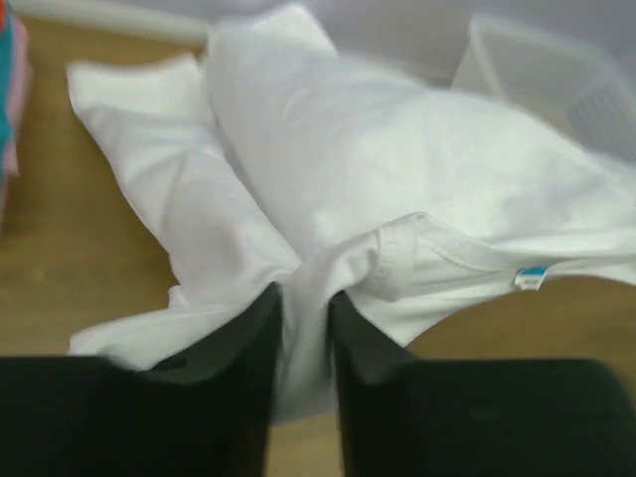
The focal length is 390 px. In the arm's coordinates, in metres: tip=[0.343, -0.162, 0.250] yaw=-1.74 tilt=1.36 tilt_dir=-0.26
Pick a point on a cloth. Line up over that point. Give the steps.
Cloth: at (411, 270)
Spot straight below the gripper: (303, 292)
Gap right in the picture ≈ 0.038 m
Gap up in the picture ≈ 0.008 m
Picture right, in the arm's axes = (cos(yaw), sin(yaw)) = (cos(-1.74), sin(-1.74)) = (-0.168, -0.986)
Picture up, in the arm's axes = (-sin(yaw), cos(yaw)) = (0.986, -0.168)
Move = gap right × picture right + gap up × picture up = 0.038 × (-0.168, -0.986) + 0.008 × (0.986, -0.168) = (0.002, -0.039) m
Goal = tip + move = (0.343, -0.162) + (0.002, -0.039) = (0.345, -0.201) m
Distance to move = √(0.002² + (-0.039)²) = 0.039 m
Lined up before the move (within 0.02 m)? 0.039 ≥ 0.02, so no
